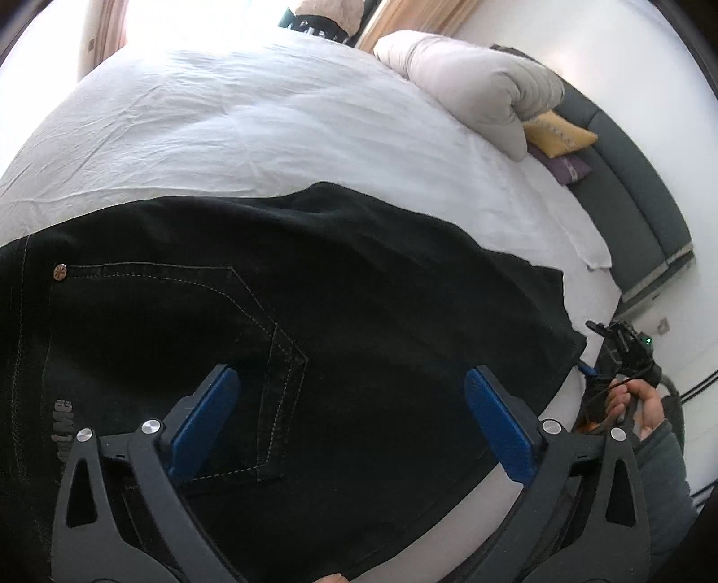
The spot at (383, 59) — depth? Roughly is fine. 1.08 meters
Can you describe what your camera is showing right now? A dark garment with a stitched pocket is spread out on a bed with white bedding, with cushions by the headboard and a hand holding a second gripper at the right.
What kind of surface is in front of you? A bed with a white sheet
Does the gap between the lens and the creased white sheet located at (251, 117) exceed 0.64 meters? No
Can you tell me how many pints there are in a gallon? Eight pints
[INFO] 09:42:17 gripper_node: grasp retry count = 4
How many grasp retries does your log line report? The log line reports 4 grasp retries.
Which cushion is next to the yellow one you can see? A purple cushion is next to the yellow one.
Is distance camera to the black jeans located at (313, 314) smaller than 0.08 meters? No
